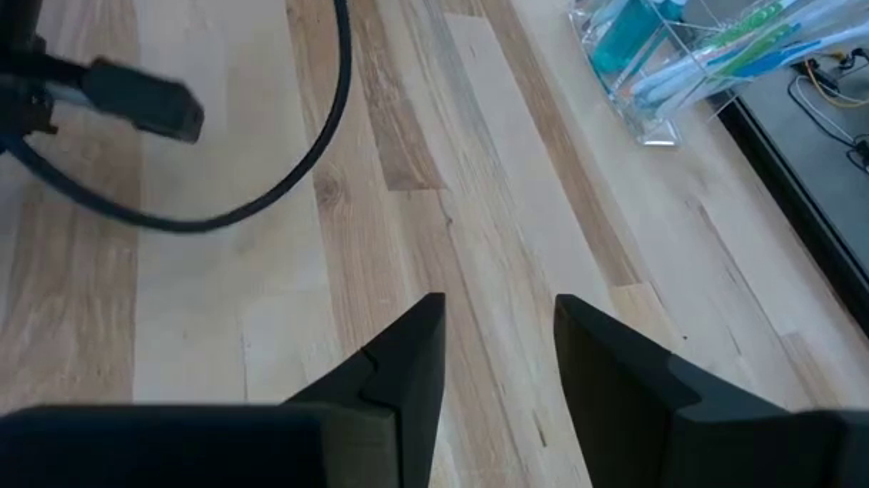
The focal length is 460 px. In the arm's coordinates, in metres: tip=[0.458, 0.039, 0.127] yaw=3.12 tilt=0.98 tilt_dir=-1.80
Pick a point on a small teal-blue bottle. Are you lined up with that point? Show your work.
Small teal-blue bottle: pixel (635, 24)
Where the gripper would land, going straight down: (392, 427)
Gap right in the picture ≈ 0.168 m
Gap up in the picture ≈ 0.318 m
Picture right, in the arm's axes = (cos(yaw), sin(yaw)) = (cos(3.12), sin(3.12)) = (-1.000, 0.022)
Picture up, in the arm's axes = (-sin(yaw), cos(yaw)) = (-0.022, -1.000)
Move = gap right × picture right + gap up × picture up = 0.168 × (-1.000, 0.022) + 0.318 × (-0.022, -1.000) = (-0.175, -0.314) m
Target = tip + move = (0.458, 0.039) + (-0.175, -0.314) = (0.283, -0.275) m
Distance to move = √((-0.175)² + (-0.314)²) = 0.359 m
Lined up (within 0.02 m)? 0.359 ≥ 0.02, so no
